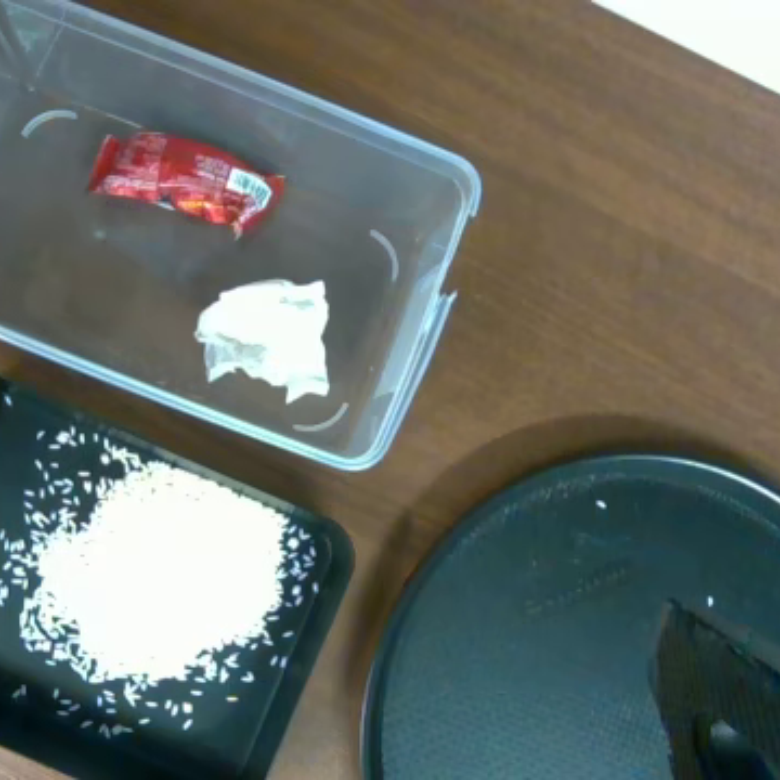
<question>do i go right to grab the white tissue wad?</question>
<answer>no</answer>
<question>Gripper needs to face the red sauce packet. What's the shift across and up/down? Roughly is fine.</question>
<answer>10 centimetres left, 0 centimetres up</answer>
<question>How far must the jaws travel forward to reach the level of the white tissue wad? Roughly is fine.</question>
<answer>approx. 34 centimetres</answer>
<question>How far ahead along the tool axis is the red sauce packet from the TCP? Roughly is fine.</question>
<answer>approx. 39 centimetres</answer>
